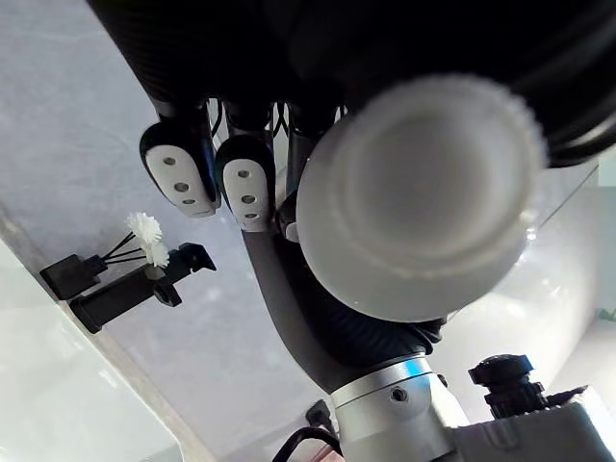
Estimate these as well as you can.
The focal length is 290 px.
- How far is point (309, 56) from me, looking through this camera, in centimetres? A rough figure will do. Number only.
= 6
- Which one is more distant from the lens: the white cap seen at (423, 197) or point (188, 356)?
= point (188, 356)
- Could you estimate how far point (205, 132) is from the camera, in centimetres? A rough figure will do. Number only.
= 9
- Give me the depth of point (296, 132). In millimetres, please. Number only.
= 102
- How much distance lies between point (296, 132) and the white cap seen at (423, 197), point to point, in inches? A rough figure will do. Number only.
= 2
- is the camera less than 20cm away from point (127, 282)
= no
